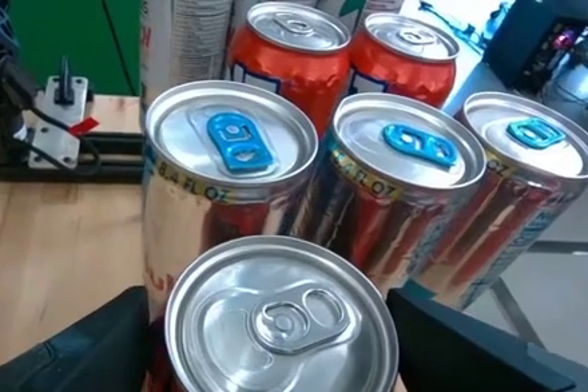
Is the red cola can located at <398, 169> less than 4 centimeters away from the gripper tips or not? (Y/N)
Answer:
N
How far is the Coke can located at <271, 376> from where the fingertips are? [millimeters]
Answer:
21 millimeters from the fingertips.
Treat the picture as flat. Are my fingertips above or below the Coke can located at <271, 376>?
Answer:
The fingertips appear above the Coke can located at <271, 376> in the picture.
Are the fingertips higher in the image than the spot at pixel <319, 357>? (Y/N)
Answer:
Y.
